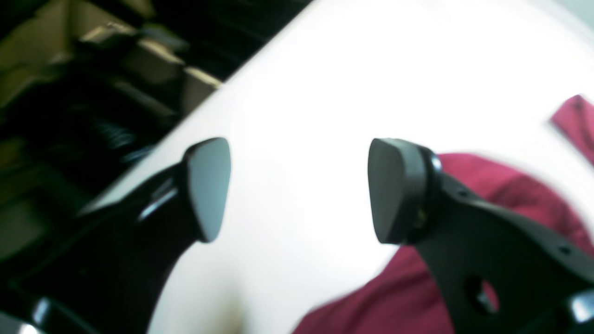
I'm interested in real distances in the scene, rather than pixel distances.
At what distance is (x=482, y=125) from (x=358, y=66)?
164mm

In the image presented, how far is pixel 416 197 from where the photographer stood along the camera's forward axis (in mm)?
75

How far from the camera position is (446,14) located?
0.397 meters

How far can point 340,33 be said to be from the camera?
1.188 feet

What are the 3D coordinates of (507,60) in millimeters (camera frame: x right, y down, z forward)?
(289, -154, 350)

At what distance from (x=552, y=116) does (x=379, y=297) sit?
31.2 centimetres

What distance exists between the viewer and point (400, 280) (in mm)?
209

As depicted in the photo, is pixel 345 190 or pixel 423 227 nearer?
pixel 423 227

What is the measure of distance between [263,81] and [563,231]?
1.145ft

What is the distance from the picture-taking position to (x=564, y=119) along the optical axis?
0.301 meters

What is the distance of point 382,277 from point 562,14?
0.553 m

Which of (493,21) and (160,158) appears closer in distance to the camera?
(160,158)

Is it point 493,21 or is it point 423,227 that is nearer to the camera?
point 423,227

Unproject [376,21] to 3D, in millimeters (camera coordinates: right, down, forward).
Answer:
(112, -224, 379)

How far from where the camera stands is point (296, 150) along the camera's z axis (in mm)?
265

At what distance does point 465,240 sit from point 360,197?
0.582ft

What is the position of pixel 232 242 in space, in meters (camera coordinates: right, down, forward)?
(-0.060, 0.063, 0.217)

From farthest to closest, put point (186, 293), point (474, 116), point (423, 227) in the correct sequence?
point (474, 116) → point (186, 293) → point (423, 227)

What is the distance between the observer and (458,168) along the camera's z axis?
0.261 m

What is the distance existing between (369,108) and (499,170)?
15.1cm

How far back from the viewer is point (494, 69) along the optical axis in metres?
0.339

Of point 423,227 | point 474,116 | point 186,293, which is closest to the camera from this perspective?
point 423,227

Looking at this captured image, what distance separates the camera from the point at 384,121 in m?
0.289
